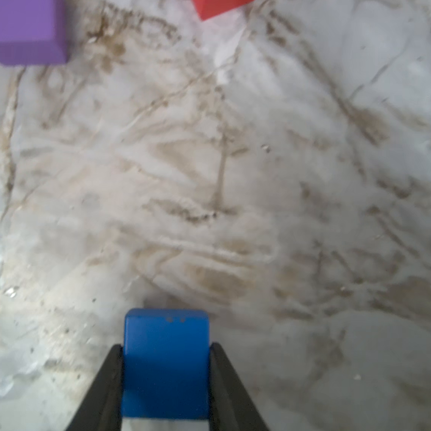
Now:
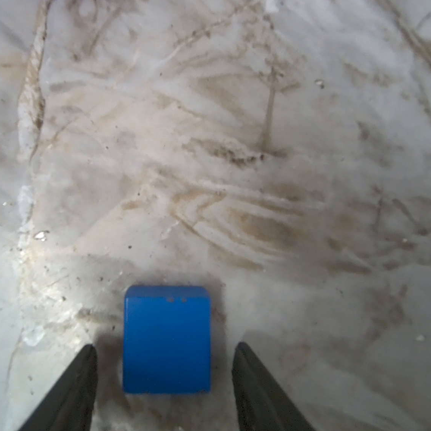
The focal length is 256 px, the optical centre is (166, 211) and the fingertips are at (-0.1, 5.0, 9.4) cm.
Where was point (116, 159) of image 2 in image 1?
[81, 219]
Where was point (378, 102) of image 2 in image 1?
[318, 164]
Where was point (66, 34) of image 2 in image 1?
[35, 104]
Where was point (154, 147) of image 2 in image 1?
[116, 207]
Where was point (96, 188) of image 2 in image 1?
[63, 246]
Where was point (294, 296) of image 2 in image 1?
[244, 343]
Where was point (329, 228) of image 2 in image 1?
[275, 279]
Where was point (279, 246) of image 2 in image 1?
[231, 296]
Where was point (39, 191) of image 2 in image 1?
[9, 250]
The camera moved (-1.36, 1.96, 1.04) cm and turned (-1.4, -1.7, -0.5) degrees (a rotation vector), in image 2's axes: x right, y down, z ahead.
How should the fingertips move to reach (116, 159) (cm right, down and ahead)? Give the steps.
In image 1: (81, 219)
Lens distortion: small
Without the rotation = (81, 219) rotated by (1.4, 1.7, 0.5) degrees = (89, 212)
Shift in y = 212 - 159 = 53 px
Pixels from centre = 212 - 211 = 1 px
Depth = (focal length · move down - pixels from centre · move ahead) / shift = (256 · 1.96 - 1 · 1.04) / 53 = (501.76 - 1.04) / 53 = 500.72 / 53 = 9.4 cm
Right of the camera = (x - centre x) · depth / focal length = (116 - 166) · 9.4 / 256 = -1.8 cm
Down from the camera = (y - centre y) · depth / focal length = (159 - 211) · 9.4 / 256 = -1.9 cm
Offset = (right, down, depth) - fingertips = (-1.8, -1.9, 9.4) - (-0.1, 5.0, 9.4) = (-1.7, -6.9, 0.0) cm
Between the fingers? no
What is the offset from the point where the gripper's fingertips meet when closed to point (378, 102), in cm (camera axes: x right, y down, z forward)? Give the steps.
In image 1: (318, 164)
Lens distortion: small
Without the rotation = (318, 164) rotated by (1.4, 1.7, 0.5) degrees = (330, 158)
Shift in y = 158 - 102 = 56 px
Pixels from centre = 158 - 211 = -53 px
Depth = (focal length · move down - pixels from centre · move ahead) / shift = (256 · 1.96 - (-53) · 1.04) / 56 = (501.76 - (-55.12)) / 56 = 556.88 / 56 = 9.9 cm
Right of the camera ≈ 8.3 cm
Down from the camera ≈ -4.0 cm
Offset = (right, down, depth) - fingertips = (8.3, -4.0, 9.9) - (-0.1, 5.0, 9.4) = (8.4, -9.0, 0.5) cm
Between the fingers? no
